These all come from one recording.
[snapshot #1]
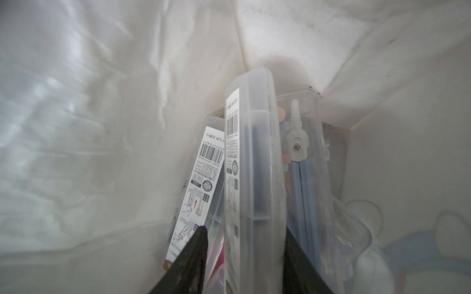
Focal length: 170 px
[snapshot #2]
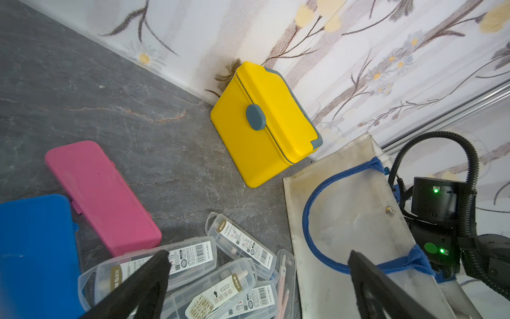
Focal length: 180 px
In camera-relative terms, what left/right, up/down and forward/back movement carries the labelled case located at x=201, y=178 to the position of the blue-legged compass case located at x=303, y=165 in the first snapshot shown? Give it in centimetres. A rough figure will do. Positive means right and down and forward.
(6, -1, -2)

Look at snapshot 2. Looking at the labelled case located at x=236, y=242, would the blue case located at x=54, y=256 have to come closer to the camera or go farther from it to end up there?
farther

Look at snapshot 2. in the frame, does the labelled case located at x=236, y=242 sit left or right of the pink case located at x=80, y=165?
right

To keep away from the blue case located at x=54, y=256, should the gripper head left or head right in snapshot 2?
right

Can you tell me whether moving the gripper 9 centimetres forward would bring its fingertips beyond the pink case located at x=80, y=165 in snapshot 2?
no

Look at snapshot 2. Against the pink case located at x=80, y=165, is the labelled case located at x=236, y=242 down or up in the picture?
down

